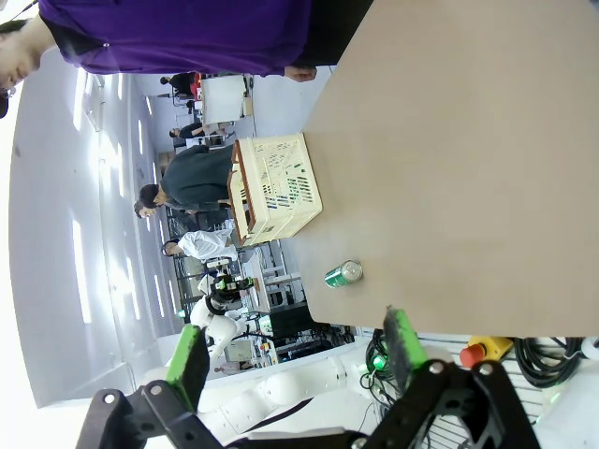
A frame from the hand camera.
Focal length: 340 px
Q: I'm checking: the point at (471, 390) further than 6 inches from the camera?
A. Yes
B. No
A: B.
